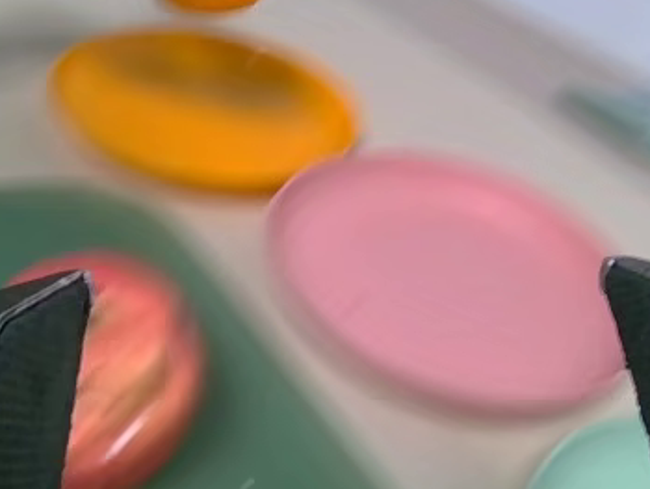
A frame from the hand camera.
* **farther of the spot at <621, 324> and the spot at <322, 246>:** the spot at <322, 246>
* **the spot at <487, 443> depth value:** 31.1cm
* **the spot at <500, 393> to the spot at <25, 294> straight line:** 27.4cm
* **less depth (the spot at <25, 294> vs the spot at <500, 393>):** the spot at <25, 294>
* **the spot at <324, 80> vs the spot at <361, 337> nearer camera:** the spot at <361, 337>
* **the spot at <322, 246> ↔ the spot at <621, 324> distance:** 29.3cm
* **dist the spot at <324, 80> to the spot at <487, 443>:** 29.1cm
